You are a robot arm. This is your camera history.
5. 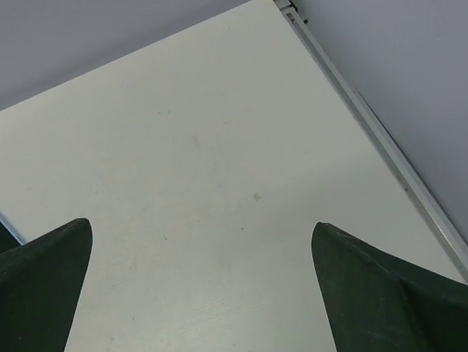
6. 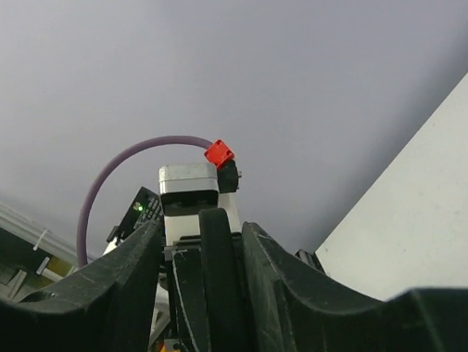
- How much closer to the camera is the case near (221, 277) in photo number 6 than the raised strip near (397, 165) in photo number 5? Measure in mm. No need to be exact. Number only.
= 384
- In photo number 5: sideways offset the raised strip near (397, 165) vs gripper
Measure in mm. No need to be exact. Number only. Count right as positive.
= +267
